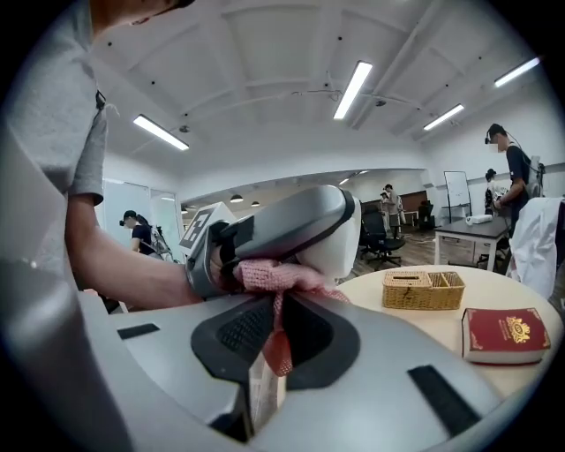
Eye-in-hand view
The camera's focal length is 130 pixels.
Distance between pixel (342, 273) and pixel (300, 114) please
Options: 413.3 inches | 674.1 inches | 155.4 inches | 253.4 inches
155.4 inches
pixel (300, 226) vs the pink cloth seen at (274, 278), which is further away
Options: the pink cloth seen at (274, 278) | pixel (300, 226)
the pink cloth seen at (274, 278)
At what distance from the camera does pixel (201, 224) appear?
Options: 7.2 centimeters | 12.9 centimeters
12.9 centimeters
